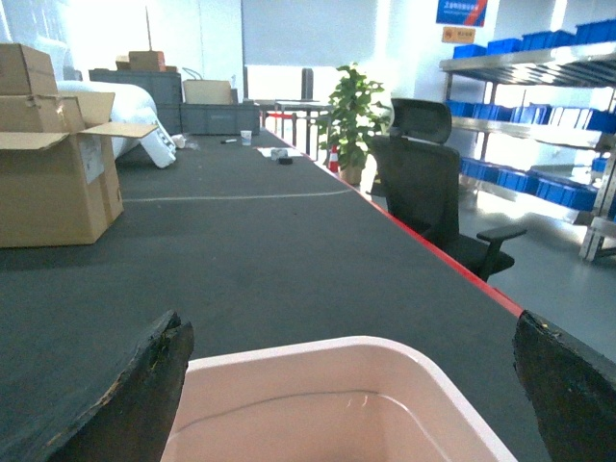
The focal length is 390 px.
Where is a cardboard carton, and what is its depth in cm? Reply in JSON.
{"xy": [26, 69], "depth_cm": 80.3}
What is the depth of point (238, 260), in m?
0.841
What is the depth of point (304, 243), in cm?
93.5
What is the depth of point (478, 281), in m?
0.772
